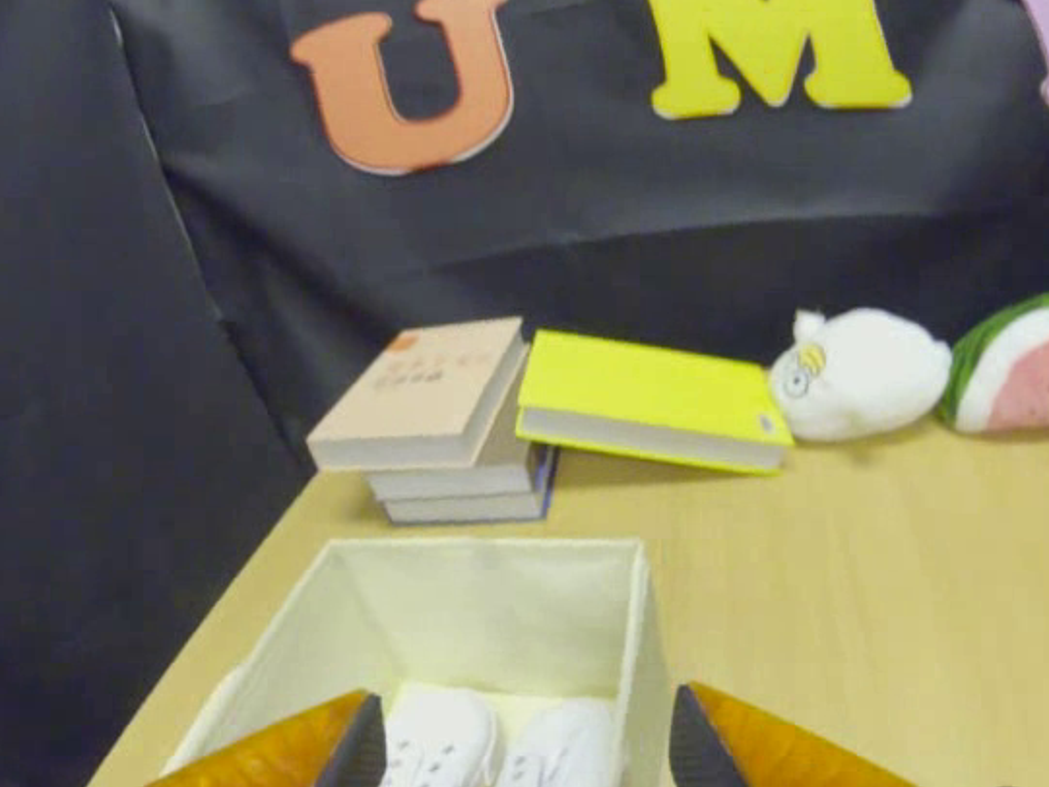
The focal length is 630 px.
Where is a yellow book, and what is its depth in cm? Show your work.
Position in the image: (623, 398)
Edges: (522, 382), (784, 425)
Size in pixels = sqrt((784 - 522)**2 + (425 - 382)**2) = 266 px
True size ~ 26.7 cm
Distance from the camera = focal length * true size / size in pixels = 630 * 26.7 / 266 = 63.2 cm
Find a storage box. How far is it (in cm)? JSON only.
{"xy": [503, 617], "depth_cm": 34.9}
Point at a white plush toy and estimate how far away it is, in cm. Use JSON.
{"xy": [856, 378], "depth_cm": 55.2}
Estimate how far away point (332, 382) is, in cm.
103.3
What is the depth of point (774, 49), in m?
0.617
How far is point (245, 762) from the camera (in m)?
0.103
